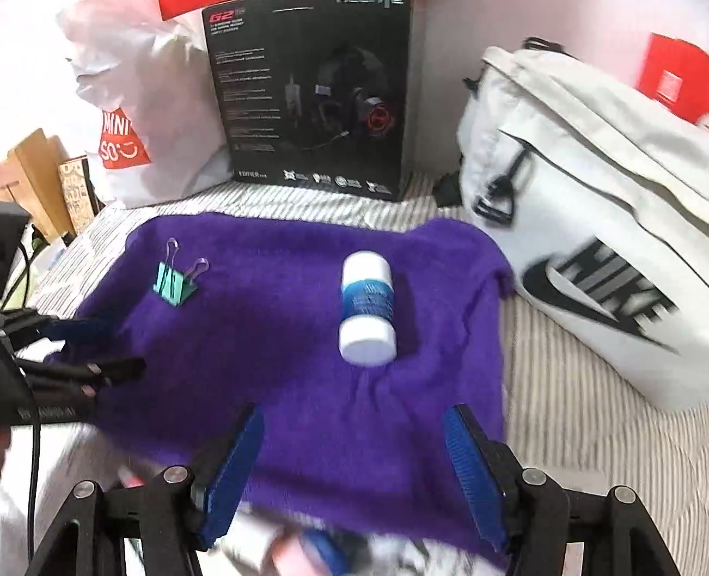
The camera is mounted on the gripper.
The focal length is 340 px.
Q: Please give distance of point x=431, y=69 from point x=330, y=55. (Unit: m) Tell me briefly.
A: A string stretched from point x=431, y=69 to point x=330, y=55 would measure 0.121 meters.
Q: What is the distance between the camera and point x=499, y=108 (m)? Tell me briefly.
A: The depth of point x=499, y=108 is 0.209 meters.
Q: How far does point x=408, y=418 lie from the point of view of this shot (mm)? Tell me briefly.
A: Relative to the camera, point x=408, y=418 sits at a depth of 198 millimeters.
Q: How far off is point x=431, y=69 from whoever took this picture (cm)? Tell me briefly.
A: Seen from the camera, point x=431, y=69 lies at a depth of 30.6 centimeters.
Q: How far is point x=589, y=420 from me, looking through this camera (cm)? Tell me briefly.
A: The depth of point x=589, y=420 is 19.3 centimeters.
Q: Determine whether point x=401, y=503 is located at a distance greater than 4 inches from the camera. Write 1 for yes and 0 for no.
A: 1
